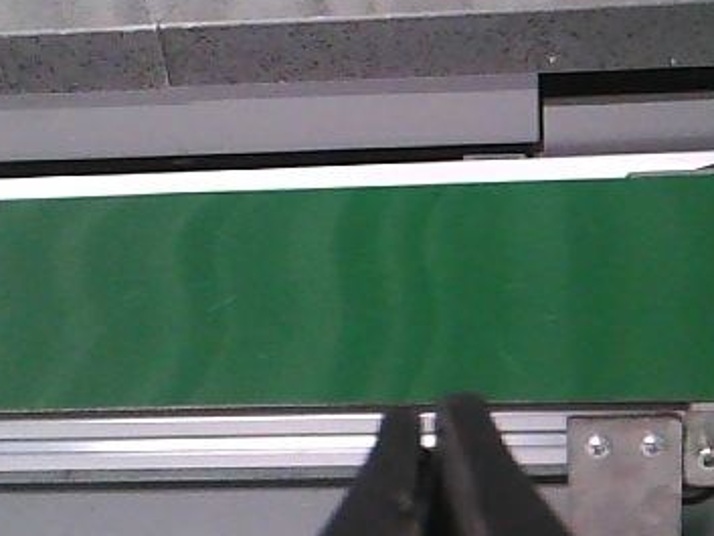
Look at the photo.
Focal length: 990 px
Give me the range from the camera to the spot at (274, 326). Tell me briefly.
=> Roughly 13.7 inches from the viewpoint.
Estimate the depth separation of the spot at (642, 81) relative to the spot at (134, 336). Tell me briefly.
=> Depth difference is 9.3 inches.
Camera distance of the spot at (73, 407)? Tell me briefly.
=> I'd say 12.6 inches.
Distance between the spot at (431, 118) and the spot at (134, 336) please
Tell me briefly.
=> It comes to 12.0 inches.
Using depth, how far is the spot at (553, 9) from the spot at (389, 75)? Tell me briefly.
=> Close to 4.0 inches.
